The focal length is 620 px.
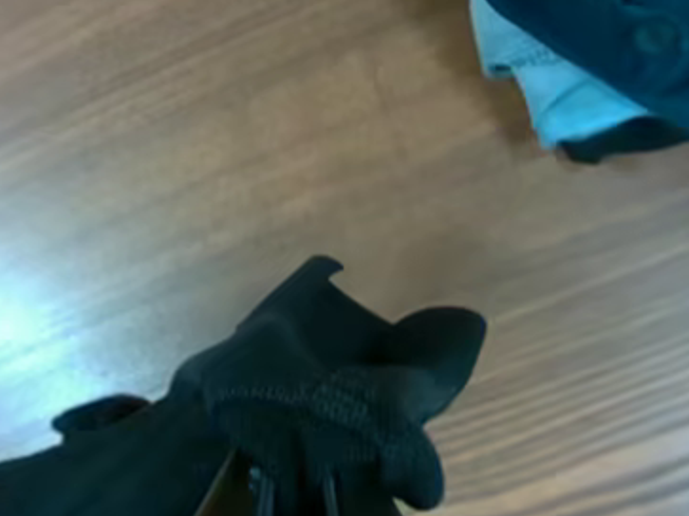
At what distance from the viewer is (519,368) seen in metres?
0.42

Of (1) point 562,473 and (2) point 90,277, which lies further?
(2) point 90,277

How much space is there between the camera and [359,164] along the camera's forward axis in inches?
17.62

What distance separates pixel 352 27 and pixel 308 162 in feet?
0.35

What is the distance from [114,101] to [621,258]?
0.39 meters

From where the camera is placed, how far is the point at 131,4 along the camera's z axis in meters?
0.48

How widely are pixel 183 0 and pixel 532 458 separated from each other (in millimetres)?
425

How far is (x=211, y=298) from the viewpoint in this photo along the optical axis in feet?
1.49

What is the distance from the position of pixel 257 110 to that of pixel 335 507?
42.3cm

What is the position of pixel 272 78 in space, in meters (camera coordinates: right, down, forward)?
(-0.055, -0.137, 0.461)

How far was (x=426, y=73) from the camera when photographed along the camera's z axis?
446 mm

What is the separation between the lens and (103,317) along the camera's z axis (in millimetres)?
463

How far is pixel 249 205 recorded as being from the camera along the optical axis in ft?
1.50

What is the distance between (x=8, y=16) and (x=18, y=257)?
208 mm

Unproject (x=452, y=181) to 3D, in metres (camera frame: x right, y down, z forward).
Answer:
(0.076, -0.055, 0.439)

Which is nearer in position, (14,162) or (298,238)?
(298,238)

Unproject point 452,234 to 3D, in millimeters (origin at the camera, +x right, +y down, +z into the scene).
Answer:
(75, -17, 436)

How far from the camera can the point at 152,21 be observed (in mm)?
477

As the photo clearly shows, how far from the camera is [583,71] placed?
1.241ft

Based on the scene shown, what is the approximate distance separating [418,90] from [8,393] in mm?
390

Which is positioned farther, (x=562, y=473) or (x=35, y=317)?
(x=35, y=317)
